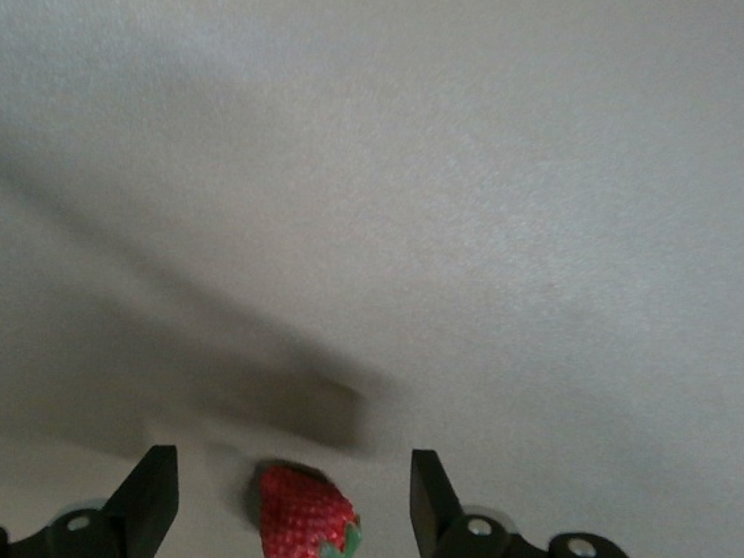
the strawberry relative to gripper: Right: 0.005 metres, down: 0.005 metres and back: 0.011 metres.
